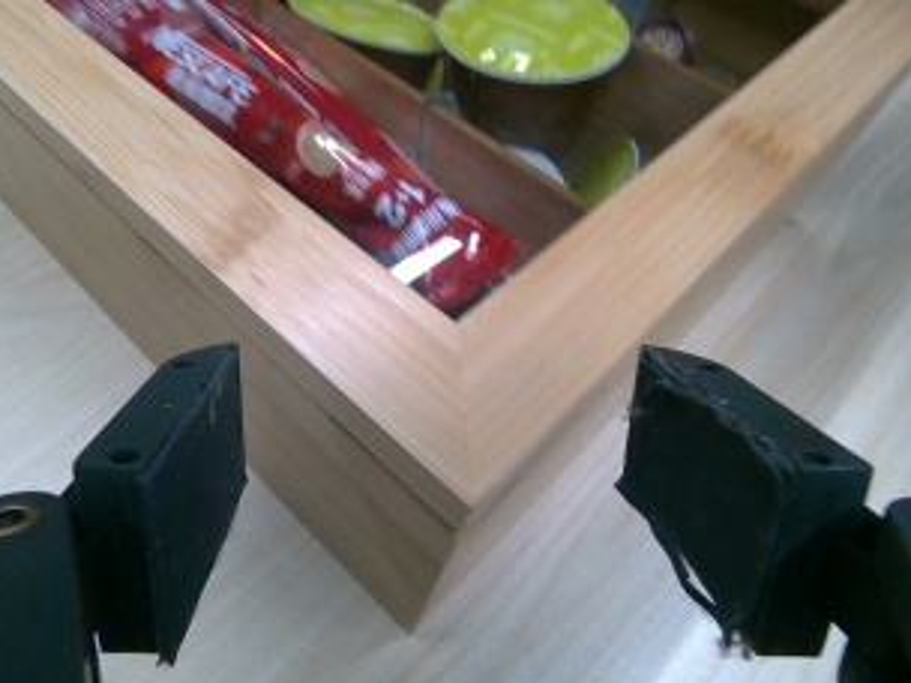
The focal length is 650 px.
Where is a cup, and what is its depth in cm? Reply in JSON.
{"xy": [534, 52], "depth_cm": 17.1}
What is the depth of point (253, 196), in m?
0.126
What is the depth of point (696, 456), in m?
0.082
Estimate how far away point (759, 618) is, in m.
0.072
